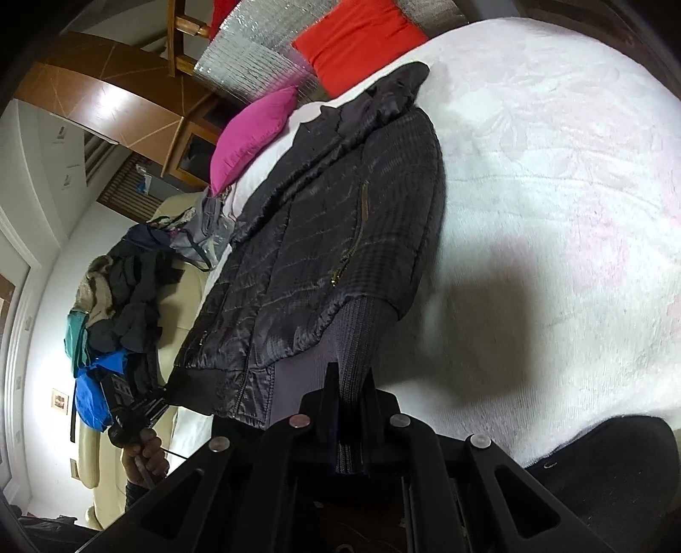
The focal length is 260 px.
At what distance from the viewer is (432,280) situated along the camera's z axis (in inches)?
7.32

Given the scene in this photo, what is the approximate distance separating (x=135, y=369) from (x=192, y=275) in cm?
39.9

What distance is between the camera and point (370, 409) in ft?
0.292

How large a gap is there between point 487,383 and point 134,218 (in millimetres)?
4745

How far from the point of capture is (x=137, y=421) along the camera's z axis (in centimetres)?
28.1

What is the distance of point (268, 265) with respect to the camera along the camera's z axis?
13.62 inches

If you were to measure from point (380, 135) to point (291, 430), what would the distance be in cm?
29.0

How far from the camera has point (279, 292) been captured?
0.284 metres

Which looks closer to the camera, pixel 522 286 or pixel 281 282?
pixel 522 286

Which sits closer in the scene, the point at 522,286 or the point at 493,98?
the point at 522,286

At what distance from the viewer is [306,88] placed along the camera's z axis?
2.633ft

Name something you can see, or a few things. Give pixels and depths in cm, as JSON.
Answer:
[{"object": "magenta cushion", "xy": [251, 132], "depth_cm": 61.5}]

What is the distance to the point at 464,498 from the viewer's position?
0.182 ft

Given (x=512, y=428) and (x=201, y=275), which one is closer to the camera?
(x=512, y=428)

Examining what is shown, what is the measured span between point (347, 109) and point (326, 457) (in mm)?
440

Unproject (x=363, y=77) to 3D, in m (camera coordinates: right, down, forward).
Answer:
(0.053, -0.634, 0.561)

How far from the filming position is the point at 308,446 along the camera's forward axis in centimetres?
7.2

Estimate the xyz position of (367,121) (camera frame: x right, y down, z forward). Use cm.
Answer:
(2.8, -21.4, 26.7)
